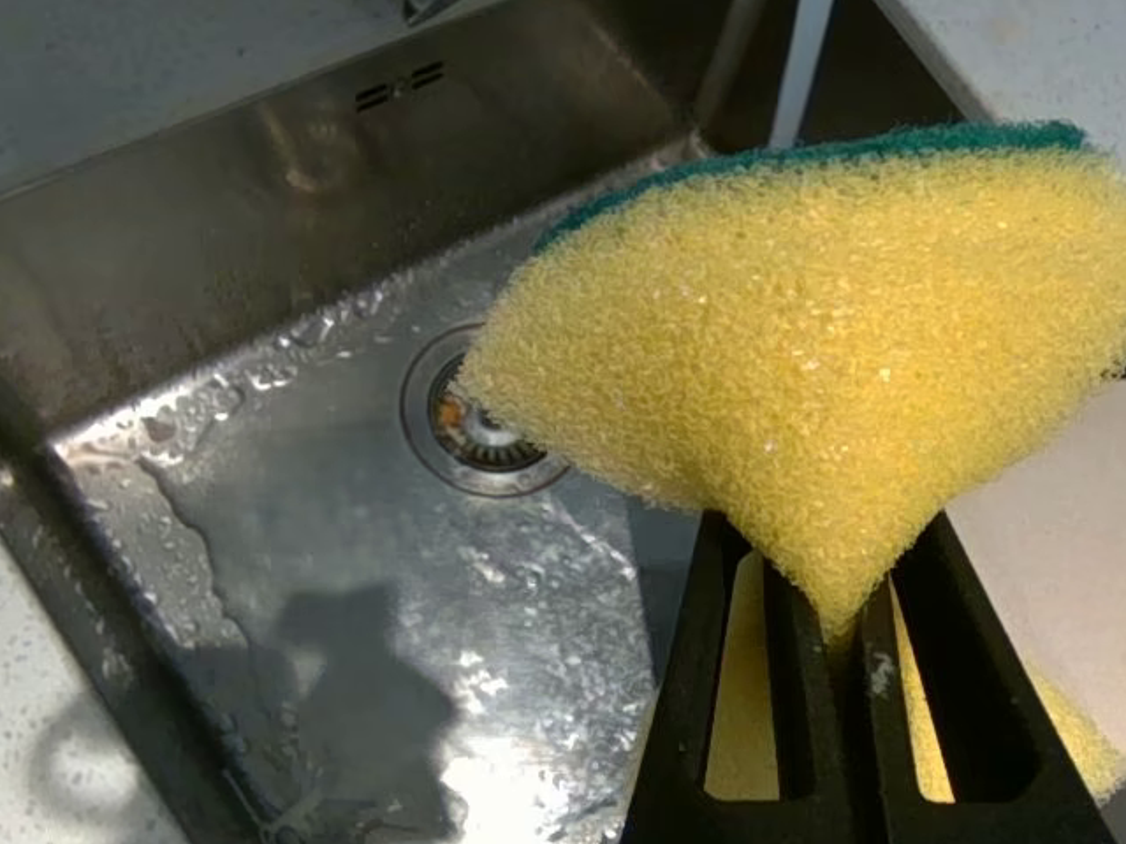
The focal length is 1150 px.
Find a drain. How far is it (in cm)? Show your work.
Location: (475, 452)
Edges: (420, 352), (513, 495)
Span in pixels = √((513 - 420)² + (495 - 352)²) = 171 px
Physical span ≈ 10.5 cm
Depth = focal length · physical span / span in pixels = 1150 · 10.5 / 171 = 70.6 cm
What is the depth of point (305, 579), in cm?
61.5
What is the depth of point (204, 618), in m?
0.599
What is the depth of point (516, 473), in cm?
66.9
